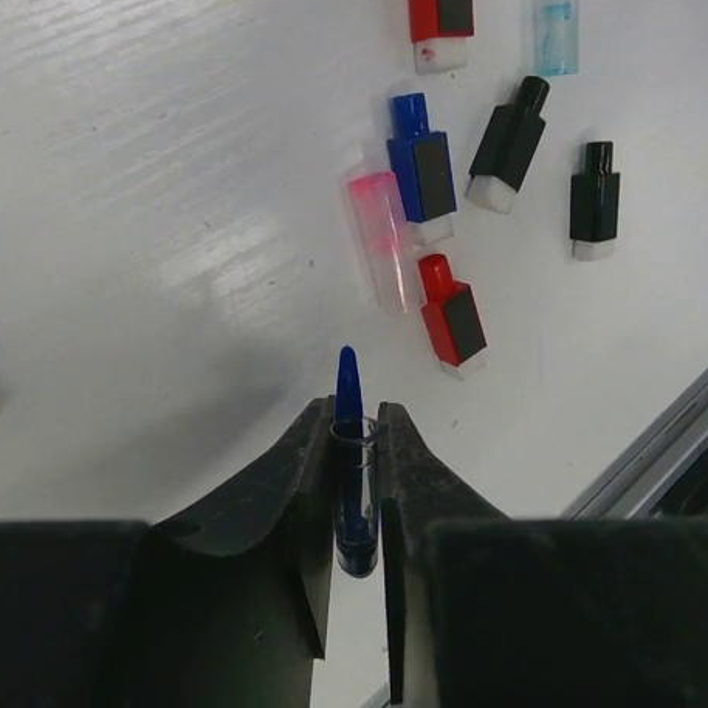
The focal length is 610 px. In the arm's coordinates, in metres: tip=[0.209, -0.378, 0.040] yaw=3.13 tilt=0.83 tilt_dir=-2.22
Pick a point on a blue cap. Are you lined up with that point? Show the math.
Blue cap: pixel (411, 118)
Going straight down, the gripper lands at: (308, 382)
Offset right in the image ≈ 0.027 m
Offset up in the image ≈ 0.071 m
Image right, in the arm's axes = (cos(yaw), sin(yaw)) = (cos(3.13), sin(3.13)) = (-1.000, 0.012)
Image up, in the arm's axes = (-sin(yaw), cos(yaw)) = (-0.012, -1.000)
Move = offset right * image right + offset up * image up = 0.027 * (-1.000, 0.012) + 0.071 * (-0.012, -1.000) = (-0.028, -0.071) m
New position = tip + move = (0.209, -0.378) + (-0.028, -0.071) = (0.181, -0.449) m
Distance to move = sqrt((-0.028)^2 + (-0.071)^2) = 0.076 m
Lined up (within 0.02 m)? 0.076 >= 0.02, so no
